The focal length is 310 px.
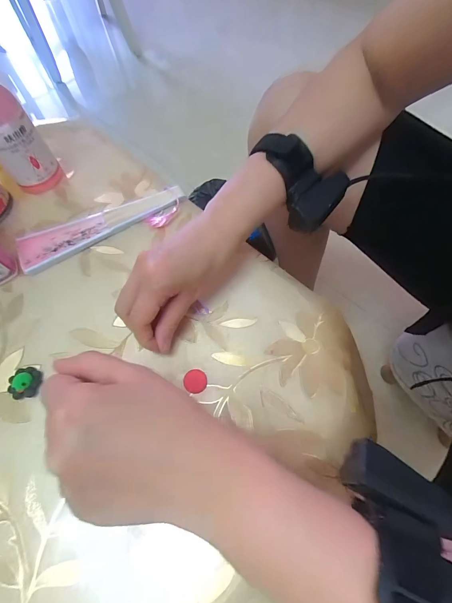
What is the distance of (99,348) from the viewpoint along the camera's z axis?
1.051ft

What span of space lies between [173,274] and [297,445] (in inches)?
7.29

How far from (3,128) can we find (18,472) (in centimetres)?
35.0

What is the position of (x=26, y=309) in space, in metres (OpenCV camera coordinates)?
(-0.221, 0.009, 0.341)

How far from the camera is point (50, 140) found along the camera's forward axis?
0.446 metres

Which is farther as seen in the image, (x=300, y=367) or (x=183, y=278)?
(x=300, y=367)

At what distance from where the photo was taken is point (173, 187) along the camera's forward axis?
0.393 metres

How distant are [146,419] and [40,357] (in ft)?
0.696

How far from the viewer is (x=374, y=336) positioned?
0.818 m

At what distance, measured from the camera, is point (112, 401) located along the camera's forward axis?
0.546ft

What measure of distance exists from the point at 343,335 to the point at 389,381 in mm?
519

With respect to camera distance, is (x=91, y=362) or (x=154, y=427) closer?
(x=154, y=427)

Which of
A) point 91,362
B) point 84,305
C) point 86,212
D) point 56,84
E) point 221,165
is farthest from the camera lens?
point 56,84

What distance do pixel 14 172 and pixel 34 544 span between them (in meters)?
0.395

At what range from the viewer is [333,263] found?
2.683 ft

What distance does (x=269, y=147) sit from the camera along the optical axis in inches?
11.45

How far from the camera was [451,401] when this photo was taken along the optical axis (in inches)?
20.70

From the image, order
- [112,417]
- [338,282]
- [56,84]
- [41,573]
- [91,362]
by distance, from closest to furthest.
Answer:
[112,417]
[91,362]
[41,573]
[338,282]
[56,84]

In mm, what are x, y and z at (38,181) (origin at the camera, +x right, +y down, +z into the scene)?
(-243, -155, 397)

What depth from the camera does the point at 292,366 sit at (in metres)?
0.301

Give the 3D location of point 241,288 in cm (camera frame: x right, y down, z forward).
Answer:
(1.7, -1.4, 33.3)

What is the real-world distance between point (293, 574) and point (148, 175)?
0.424 metres

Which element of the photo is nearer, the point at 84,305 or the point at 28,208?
the point at 84,305
